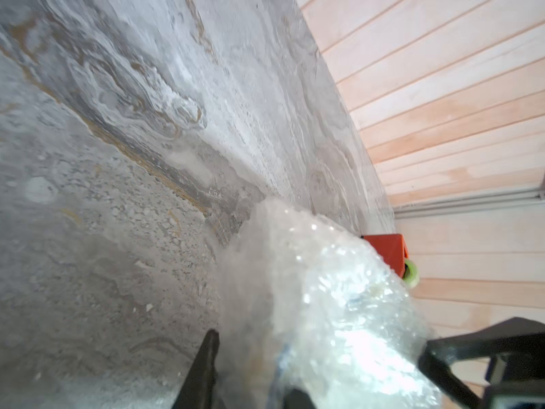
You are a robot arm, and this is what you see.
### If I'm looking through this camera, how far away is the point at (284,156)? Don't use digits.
Ten inches

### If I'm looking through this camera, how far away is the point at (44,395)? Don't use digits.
Three inches

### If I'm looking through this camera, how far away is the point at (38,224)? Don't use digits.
Three inches

